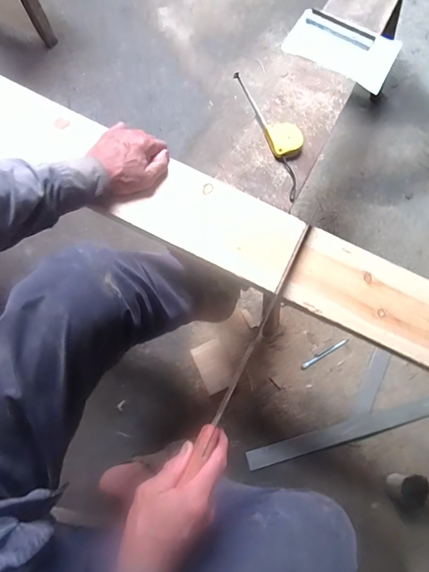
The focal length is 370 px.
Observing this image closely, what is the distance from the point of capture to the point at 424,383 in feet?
3.160

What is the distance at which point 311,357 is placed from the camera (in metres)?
0.977

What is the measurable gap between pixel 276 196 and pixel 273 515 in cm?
45.6

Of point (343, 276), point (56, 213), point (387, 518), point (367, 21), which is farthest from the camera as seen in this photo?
point (387, 518)

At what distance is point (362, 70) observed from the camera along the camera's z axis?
2.290 feet

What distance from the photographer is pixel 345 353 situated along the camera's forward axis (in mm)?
982

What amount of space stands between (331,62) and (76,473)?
39.10 inches

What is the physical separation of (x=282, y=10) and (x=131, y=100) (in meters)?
0.802

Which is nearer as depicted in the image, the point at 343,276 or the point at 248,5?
the point at 343,276

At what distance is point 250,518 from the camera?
0.494 meters

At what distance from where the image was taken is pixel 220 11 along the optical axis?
147.7 centimetres

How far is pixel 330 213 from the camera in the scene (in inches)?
45.60

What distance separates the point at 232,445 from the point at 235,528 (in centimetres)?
40.6

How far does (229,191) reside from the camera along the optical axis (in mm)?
553

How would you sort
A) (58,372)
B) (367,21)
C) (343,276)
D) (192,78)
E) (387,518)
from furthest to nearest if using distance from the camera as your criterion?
(192,78) → (387,518) → (367,21) → (343,276) → (58,372)

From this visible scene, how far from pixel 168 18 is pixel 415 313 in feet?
4.819

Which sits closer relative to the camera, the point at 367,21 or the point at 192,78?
the point at 367,21

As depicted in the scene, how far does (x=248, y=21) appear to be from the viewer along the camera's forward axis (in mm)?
1466

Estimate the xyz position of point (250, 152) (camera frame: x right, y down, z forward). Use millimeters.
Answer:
(62, -226, 606)

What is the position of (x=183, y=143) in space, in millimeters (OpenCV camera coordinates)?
(-100, -471, 1187)

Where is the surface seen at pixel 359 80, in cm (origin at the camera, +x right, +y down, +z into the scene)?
(28.5, -40.5, 69.7)

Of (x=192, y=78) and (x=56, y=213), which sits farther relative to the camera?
(x=192, y=78)

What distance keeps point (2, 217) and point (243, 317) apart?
68.6 cm
